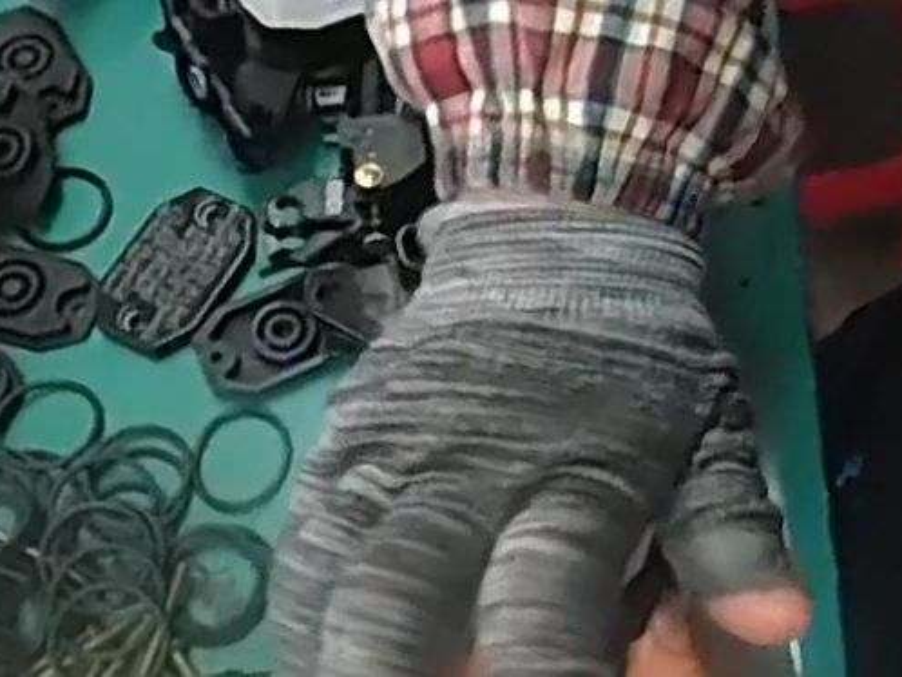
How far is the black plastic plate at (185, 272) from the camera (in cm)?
38.2
